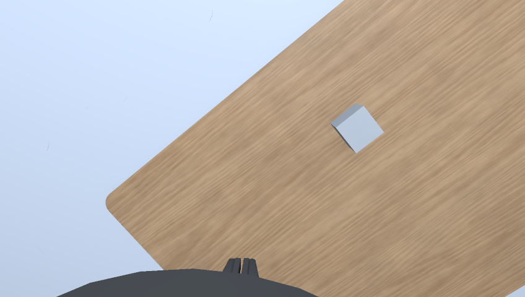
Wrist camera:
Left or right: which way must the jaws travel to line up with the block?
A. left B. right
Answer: B
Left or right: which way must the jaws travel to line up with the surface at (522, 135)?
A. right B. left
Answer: A
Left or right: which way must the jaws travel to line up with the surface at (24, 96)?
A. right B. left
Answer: B
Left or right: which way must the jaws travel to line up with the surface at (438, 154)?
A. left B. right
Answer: B
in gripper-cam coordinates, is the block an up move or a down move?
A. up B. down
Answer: A
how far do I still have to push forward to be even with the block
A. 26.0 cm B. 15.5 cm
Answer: A
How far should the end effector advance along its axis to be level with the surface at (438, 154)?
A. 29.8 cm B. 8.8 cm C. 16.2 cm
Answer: A
